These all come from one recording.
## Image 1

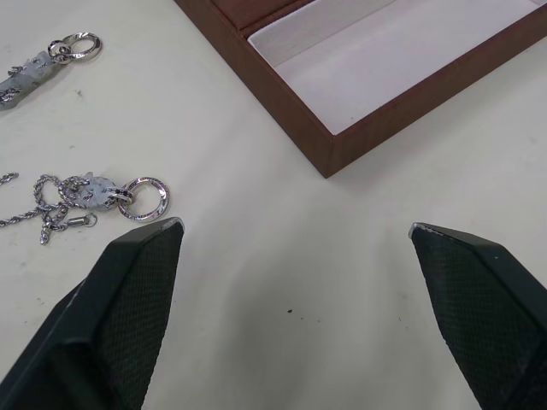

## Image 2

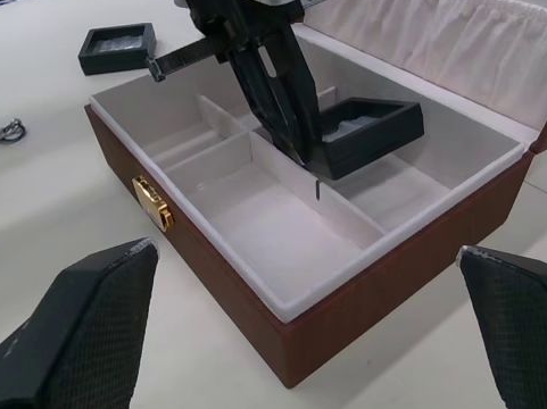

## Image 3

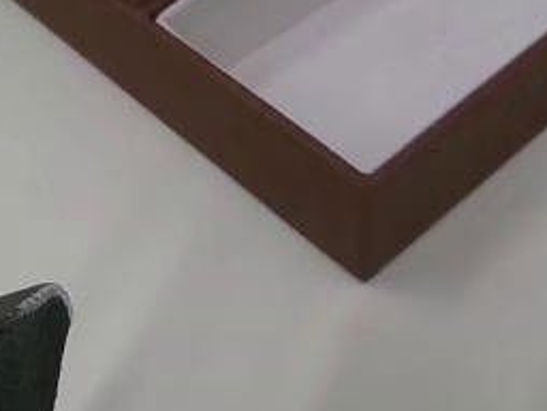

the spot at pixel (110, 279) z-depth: 6.4 inches
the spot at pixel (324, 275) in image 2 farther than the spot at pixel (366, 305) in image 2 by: 1.4 inches
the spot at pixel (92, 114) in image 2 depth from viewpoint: 12.0 inches
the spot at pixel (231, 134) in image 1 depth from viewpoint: 5.9 inches
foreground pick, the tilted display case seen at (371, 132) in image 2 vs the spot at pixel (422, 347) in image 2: the spot at pixel (422, 347) in image 2
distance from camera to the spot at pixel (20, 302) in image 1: 4.9 inches
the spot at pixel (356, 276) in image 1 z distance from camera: 4.9 inches
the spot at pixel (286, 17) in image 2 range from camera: 9.3 inches
